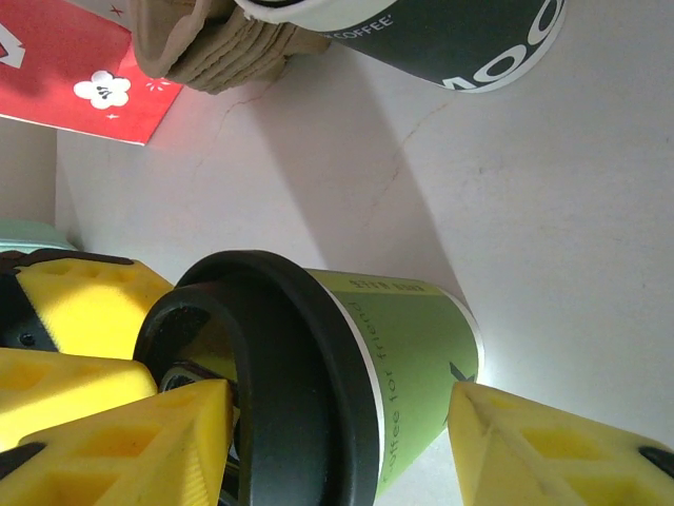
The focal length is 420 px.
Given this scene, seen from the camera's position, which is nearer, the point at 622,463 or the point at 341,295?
the point at 622,463

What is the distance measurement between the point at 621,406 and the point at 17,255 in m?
0.230

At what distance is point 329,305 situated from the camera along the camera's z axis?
100 millimetres

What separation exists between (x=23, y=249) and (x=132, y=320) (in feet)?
1.187

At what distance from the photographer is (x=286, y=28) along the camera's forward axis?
0.194 metres

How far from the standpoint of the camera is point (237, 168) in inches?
11.58

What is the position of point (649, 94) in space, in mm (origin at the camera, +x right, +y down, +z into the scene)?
(108, -55, 141)

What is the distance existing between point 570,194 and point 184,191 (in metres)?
0.285

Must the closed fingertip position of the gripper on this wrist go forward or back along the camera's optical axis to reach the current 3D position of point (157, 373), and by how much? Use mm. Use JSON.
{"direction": "forward", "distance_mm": 27}

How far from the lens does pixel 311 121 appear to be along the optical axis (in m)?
0.247

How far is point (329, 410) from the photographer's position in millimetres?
90

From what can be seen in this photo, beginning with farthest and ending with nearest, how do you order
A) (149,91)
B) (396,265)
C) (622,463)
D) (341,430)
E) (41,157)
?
(41,157), (149,91), (396,265), (341,430), (622,463)

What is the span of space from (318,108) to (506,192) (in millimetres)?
123

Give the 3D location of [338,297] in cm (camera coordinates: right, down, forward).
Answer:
(0.1, 1.2, 10.8)

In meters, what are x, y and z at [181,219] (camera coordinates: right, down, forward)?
(-0.128, -0.028, 0.344)

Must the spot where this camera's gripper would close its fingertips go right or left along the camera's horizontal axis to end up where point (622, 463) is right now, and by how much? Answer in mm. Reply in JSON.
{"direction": "right", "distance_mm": 41}

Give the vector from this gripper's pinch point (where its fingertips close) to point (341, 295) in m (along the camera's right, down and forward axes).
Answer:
(0.000, -0.022, 0.017)

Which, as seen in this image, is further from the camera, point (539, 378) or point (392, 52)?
point (539, 378)

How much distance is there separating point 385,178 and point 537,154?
0.238ft

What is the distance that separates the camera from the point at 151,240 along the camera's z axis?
381 millimetres

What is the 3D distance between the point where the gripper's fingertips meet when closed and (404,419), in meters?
0.022

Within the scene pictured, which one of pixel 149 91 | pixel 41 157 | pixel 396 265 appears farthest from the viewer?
pixel 41 157

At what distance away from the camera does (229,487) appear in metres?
0.093

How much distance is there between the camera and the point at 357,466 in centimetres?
8.6

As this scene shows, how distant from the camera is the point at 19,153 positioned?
585 millimetres

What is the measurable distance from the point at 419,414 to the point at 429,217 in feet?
0.344

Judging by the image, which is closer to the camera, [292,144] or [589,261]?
[589,261]
